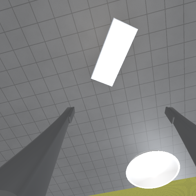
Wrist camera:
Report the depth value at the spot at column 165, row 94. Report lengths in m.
approximately 0.207 meters
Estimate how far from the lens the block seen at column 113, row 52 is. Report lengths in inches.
approximately 6.6 inches
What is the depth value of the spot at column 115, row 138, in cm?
approximately 24.3 centimeters
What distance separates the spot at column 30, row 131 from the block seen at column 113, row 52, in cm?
approximately 18.2 centimeters
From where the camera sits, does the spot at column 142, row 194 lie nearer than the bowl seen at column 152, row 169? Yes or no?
no
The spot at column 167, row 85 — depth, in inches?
approximately 7.9 inches
